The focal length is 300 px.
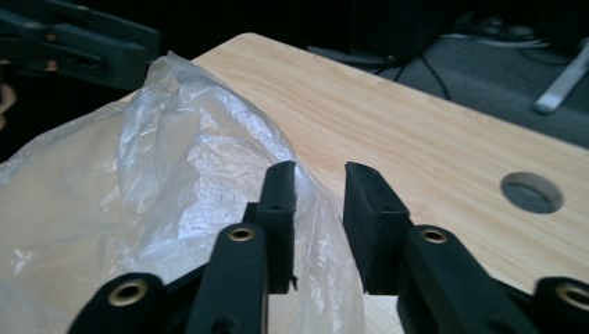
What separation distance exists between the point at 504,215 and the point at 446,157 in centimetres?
8.1

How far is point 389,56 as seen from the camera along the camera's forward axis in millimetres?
1528

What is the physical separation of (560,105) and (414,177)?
1.361m

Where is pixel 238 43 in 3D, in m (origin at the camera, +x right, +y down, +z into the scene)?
(-0.109, -0.240, 0.588)

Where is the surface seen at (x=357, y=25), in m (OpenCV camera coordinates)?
(0.303, -0.670, 1.431)

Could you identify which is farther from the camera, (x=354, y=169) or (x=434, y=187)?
(x=434, y=187)

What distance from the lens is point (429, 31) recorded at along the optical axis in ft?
5.185

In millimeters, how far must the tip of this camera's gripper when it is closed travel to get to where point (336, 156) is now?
243

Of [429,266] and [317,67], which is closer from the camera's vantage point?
[429,266]

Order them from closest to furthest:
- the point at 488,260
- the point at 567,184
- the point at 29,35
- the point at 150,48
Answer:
the point at 29,35, the point at 150,48, the point at 488,260, the point at 567,184

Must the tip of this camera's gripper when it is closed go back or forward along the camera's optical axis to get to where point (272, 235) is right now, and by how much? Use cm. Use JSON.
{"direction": "back", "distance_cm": 3.9}

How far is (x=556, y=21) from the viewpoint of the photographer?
143.2 centimetres

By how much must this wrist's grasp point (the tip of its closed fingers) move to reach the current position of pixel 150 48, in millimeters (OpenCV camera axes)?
(-104, -86, 88)

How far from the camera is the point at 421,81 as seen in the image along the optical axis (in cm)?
147.5

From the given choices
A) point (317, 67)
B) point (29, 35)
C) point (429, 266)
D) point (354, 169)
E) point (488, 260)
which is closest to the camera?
point (429, 266)

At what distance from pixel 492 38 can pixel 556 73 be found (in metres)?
0.398

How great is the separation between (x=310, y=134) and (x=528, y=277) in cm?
25.5

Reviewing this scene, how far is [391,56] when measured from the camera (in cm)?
152.6

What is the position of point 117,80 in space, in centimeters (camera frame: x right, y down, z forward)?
(-9.6, -4.7, 16.2)

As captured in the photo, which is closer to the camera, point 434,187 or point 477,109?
point 434,187

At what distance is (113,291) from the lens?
0.182 feet

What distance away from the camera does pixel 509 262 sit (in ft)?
0.804

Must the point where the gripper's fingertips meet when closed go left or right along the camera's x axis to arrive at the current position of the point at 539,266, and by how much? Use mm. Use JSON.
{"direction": "right", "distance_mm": 188}

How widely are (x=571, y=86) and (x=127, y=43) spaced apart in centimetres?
168.9

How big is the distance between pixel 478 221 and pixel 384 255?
0.808 ft

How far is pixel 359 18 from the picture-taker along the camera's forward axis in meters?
1.400

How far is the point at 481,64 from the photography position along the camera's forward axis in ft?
4.943
